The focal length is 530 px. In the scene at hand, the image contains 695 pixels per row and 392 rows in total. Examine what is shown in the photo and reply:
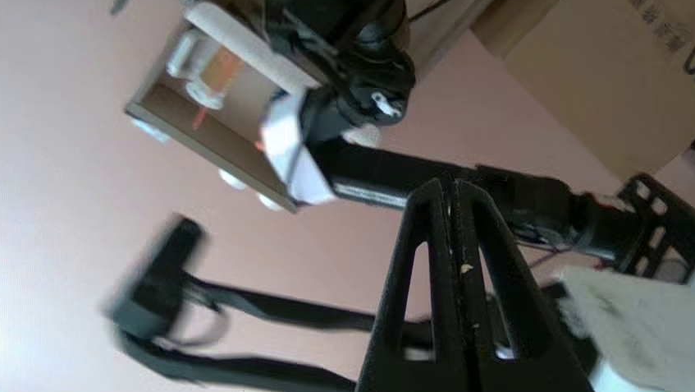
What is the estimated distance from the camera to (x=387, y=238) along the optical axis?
1.66m

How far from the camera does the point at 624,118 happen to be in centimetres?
105.5

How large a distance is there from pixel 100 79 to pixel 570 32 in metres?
1.14

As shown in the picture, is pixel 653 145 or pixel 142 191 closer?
pixel 653 145

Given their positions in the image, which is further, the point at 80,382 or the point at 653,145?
the point at 80,382

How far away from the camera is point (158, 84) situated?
4.473ft

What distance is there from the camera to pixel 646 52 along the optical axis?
0.99m

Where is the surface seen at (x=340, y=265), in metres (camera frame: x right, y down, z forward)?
(-0.019, 0.225, 1.726)

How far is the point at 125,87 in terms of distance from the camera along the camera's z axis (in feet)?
4.69

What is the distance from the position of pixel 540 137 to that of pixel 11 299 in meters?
1.73

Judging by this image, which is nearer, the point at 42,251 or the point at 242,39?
the point at 242,39

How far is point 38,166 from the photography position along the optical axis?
1.55m

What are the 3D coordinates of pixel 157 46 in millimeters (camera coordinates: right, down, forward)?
(-469, -370, 1374)

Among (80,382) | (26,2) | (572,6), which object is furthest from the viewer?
(80,382)

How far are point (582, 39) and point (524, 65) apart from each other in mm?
120

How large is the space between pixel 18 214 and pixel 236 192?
2.082 ft

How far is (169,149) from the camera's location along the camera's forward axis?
4.989 ft

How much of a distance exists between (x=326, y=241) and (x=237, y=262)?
29.4 cm

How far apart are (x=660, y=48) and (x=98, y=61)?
51.30 inches

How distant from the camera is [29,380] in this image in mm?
1957

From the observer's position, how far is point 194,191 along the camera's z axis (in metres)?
1.59

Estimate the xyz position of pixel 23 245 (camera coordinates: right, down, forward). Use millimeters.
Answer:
(-970, 150, 1681)

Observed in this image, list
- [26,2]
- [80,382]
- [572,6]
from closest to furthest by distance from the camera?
[572,6], [26,2], [80,382]
